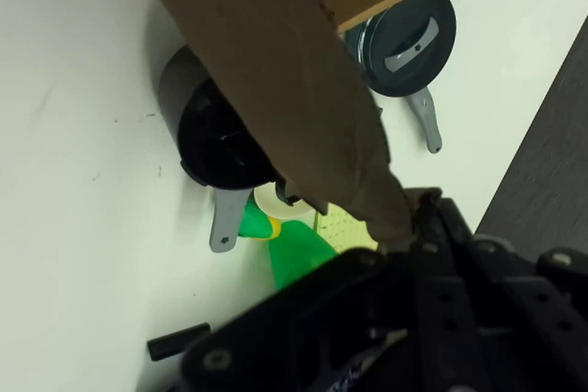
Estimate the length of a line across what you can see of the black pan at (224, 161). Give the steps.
Actual span ≈ 14.1 cm
Edges: (184, 47), (243, 210)
Span in the image = √((243 - 184)² + (210 - 47)²) = 173 px
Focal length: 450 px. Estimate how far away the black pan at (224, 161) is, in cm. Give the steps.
Depth = focal length · actual span / span in the image = 450 · 14.1 / 173 = 36.7 cm
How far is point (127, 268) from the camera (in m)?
0.47
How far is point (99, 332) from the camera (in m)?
0.49
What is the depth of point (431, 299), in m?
0.10
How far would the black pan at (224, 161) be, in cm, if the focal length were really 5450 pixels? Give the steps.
Depth = focal length · actual span / span in the image = 5450 · 14.1 / 173 = 444.2 cm
